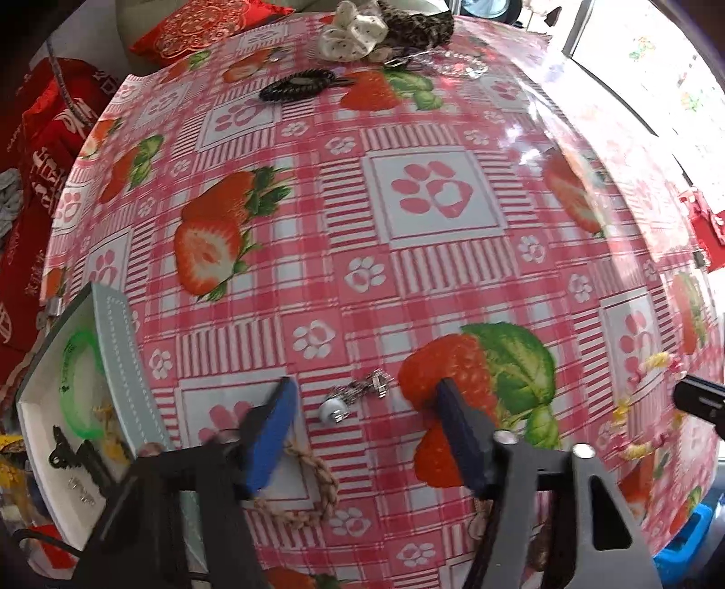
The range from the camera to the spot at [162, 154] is 17.2 centimeters.
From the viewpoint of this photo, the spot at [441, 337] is 12.9 centimeters away.
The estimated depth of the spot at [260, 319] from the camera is 13.3 centimeters.
